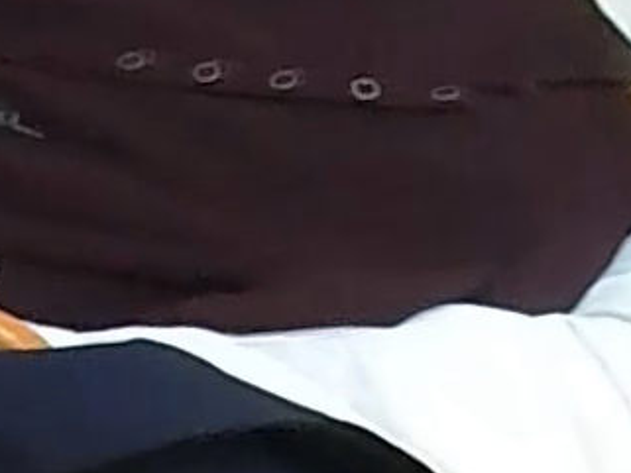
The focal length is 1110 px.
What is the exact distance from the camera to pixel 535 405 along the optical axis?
0.662 metres

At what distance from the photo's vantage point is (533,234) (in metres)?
0.801

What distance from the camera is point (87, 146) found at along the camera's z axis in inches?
34.74

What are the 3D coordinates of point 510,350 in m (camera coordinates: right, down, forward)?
(0.120, 0.070, 0.692)

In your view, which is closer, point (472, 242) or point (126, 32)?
point (472, 242)

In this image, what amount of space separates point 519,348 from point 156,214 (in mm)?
296

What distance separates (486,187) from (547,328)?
0.539 ft

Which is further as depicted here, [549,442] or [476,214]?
[476,214]

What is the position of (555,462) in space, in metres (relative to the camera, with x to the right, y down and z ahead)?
(0.136, 0.128, 0.638)

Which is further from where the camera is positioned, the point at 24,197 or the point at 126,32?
the point at 126,32

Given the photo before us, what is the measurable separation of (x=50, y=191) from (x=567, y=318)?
39.2 cm

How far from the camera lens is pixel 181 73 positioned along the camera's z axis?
925 mm

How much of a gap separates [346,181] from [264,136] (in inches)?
3.35

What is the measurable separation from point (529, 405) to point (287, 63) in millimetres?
389

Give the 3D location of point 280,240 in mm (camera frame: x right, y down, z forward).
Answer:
(-26, 3, 824)

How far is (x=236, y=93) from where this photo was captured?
36.20 inches

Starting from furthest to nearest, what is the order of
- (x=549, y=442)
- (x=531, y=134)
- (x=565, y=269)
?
1. (x=531, y=134)
2. (x=565, y=269)
3. (x=549, y=442)

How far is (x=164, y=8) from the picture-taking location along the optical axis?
3.154 ft

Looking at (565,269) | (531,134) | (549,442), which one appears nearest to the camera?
(549,442)

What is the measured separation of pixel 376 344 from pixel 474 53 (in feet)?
1.075

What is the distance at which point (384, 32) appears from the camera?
36.78 inches

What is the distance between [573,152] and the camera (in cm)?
85.5

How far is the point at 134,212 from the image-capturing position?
0.832m
